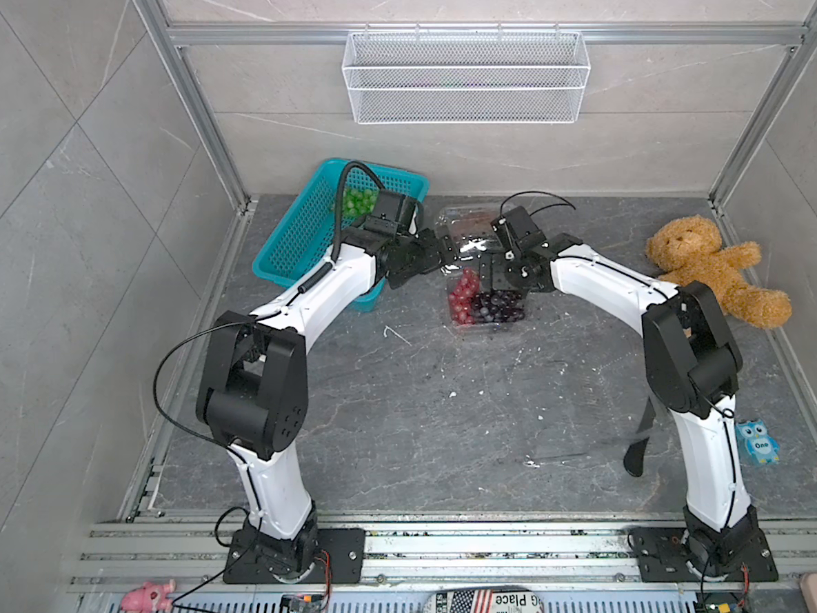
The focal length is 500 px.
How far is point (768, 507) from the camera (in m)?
0.803
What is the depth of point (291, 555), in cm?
64.0
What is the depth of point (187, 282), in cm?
104.2
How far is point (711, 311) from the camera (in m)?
0.573
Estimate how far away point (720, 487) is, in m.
0.617
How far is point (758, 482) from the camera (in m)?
0.829
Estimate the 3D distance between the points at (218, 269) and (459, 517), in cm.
75.7
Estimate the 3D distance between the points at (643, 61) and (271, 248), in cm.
82.8
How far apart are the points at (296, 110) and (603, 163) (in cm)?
70.9
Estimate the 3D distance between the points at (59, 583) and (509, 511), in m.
0.659
